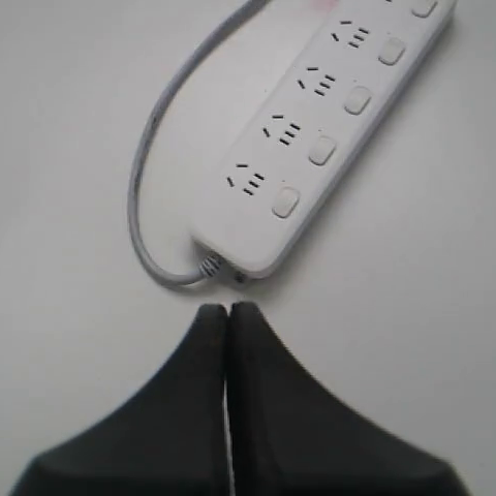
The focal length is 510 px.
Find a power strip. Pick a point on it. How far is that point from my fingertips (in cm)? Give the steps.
Where the fingertips would meet: at (232, 360), depth ≈ 12.0 cm
Power strip: at (300, 144), depth ≈ 33.4 cm
Ahead = object depth - fingertip depth = 33.4 - 12.0 = 21.4 cm
Right of the fingertips ≈ 4.7 cm
Down from the fingertips ≈ -8.5 cm
Straight-line distance = √(ahead² + right² + down²) = √(21.4² + 4.7² + (-8.5)²) = 23.5 cm
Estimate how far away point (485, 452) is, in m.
0.29
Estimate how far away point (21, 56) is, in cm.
45.5
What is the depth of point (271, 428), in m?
0.07
